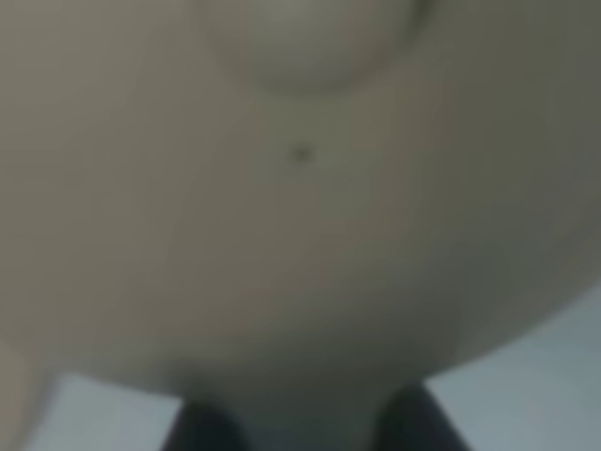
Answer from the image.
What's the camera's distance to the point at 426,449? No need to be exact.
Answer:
10 cm.
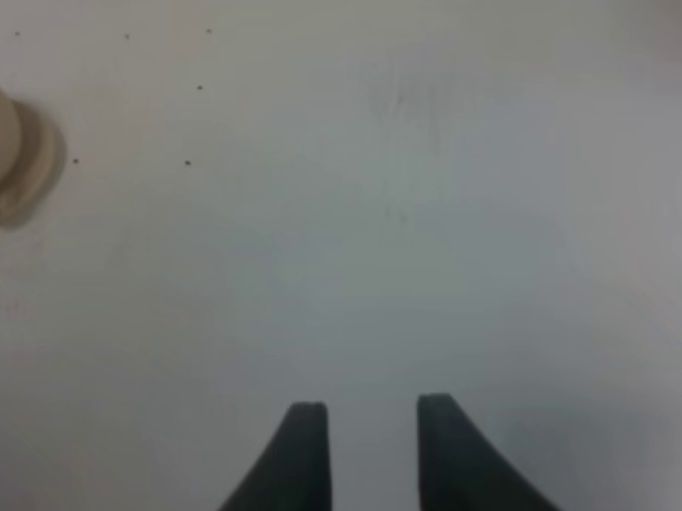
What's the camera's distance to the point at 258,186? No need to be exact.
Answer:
44 cm.
